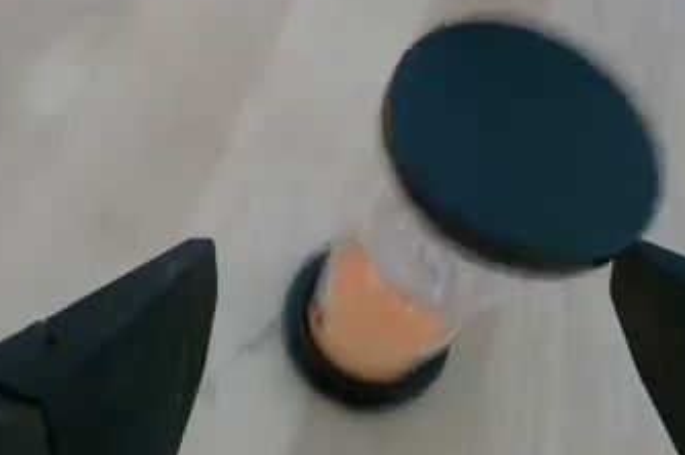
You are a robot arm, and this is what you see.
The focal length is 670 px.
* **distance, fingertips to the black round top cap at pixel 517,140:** 2.7 centimeters.
